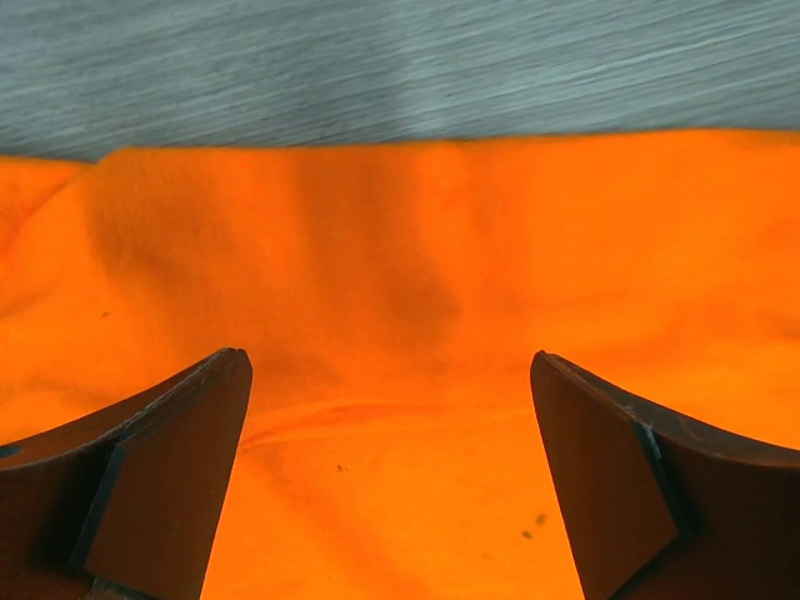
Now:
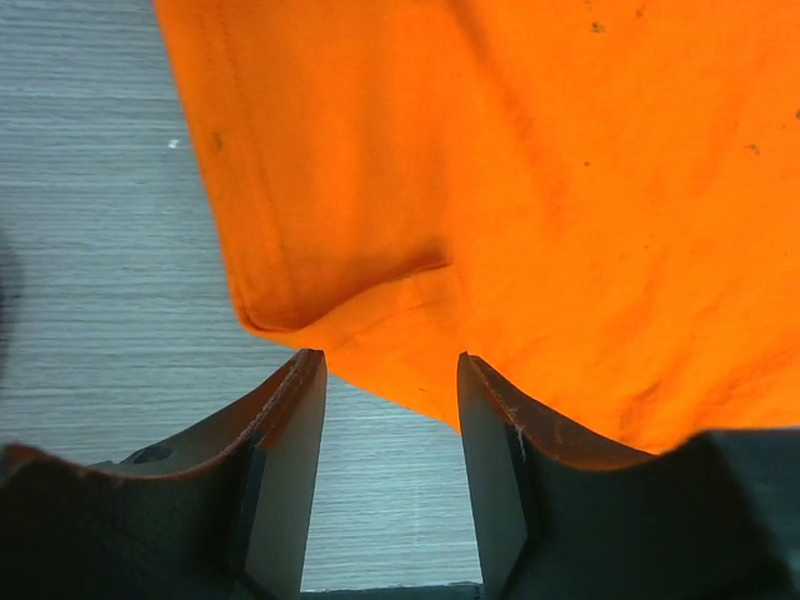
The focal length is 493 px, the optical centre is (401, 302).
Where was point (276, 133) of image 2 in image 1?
hidden
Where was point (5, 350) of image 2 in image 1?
out of view
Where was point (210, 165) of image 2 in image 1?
hidden
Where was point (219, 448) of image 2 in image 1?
on the gripper
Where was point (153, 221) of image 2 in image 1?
hidden
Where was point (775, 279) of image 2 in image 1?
hidden
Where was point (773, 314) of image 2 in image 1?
hidden
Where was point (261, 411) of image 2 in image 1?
on the gripper
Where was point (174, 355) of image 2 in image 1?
out of view
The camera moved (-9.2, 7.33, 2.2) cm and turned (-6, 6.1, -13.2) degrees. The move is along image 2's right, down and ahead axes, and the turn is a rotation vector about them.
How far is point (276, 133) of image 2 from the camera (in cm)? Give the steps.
Same point in image 1: hidden, so can't triangulate
Depth by eye ≈ 16.7 cm
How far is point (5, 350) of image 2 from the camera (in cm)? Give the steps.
Same point in image 1: out of view, so can't triangulate
Depth by eye ≈ 18.8 cm
